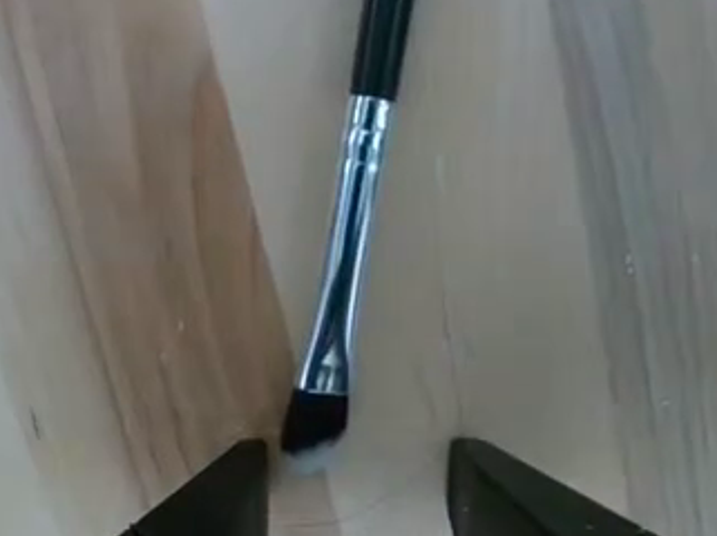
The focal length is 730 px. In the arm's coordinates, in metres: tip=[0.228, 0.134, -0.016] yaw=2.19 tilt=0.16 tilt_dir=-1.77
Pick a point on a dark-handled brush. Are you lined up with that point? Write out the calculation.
Dark-handled brush: pixel (316, 418)
Going straight down, the gripper lands at: (370, 474)
Error right in the image ≈ -0.007 m
Error up in the image ≈ 0.010 m
Image right, in the arm's axes = (cos(yaw), sin(yaw)) = (cos(2.19), sin(2.19)) = (-0.580, 0.814)
Image up, in the arm's axes = (-sin(yaw), cos(yaw)) = (-0.814, -0.580)
Move = error right * image right + error up * image up = -0.007 * (-0.580, 0.814) + 0.010 * (-0.814, -0.580) = (-0.004, -0.011) m
Goal = tip + move = (0.228, 0.134) + (-0.004, -0.011) = (0.224, 0.123) m
Length of the move = sqrt((-0.004)^2 + (-0.011)^2) = 0.012 m
Lined up (within 0.02 m)? 0.012 < 0.02, so yes
